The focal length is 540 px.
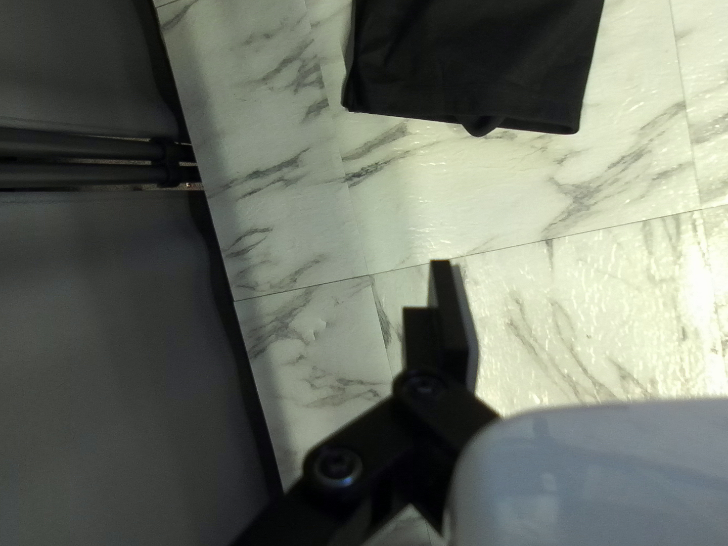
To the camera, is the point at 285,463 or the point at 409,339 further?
the point at 285,463

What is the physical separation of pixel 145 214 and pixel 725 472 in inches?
21.30

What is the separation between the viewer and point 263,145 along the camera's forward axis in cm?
56.2

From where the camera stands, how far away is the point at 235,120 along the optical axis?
56.5 centimetres

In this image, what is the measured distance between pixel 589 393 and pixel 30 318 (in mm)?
478

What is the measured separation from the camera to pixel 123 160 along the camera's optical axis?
1.743 ft

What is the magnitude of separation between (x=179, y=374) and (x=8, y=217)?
0.203 metres

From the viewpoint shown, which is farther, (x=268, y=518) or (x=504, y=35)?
(x=504, y=35)

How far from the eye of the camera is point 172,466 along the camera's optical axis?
497 millimetres

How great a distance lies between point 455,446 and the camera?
8.7cm

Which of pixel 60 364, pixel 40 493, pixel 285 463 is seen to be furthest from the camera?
pixel 285 463

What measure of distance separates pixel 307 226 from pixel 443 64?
0.665 ft

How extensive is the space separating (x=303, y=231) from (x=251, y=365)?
16.3cm

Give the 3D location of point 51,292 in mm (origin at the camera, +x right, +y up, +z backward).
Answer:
(-236, -15, -420)

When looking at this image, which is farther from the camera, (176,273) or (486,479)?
(176,273)

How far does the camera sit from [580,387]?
517 millimetres

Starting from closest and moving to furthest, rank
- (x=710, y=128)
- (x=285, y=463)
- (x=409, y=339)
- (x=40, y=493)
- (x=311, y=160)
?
(x=409, y=339) → (x=40, y=493) → (x=710, y=128) → (x=311, y=160) → (x=285, y=463)

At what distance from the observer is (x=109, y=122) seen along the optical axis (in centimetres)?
50.2

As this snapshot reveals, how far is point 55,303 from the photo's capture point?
422 mm

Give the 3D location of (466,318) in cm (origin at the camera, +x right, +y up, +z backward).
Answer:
(2.3, -1.0, -11.9)

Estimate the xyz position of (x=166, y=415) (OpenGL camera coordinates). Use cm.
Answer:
(-18.1, -13.0, -50.3)

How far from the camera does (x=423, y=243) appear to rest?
535 mm

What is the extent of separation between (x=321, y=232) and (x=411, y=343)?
44.6 centimetres
